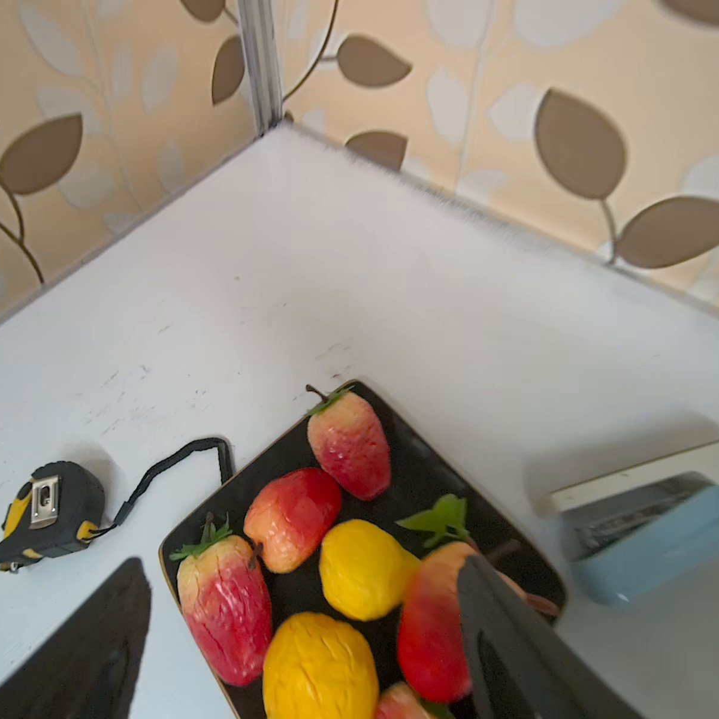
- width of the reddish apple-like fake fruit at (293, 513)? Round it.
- It measures about 7 cm.
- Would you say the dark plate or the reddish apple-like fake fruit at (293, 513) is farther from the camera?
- That would be the dark plate.
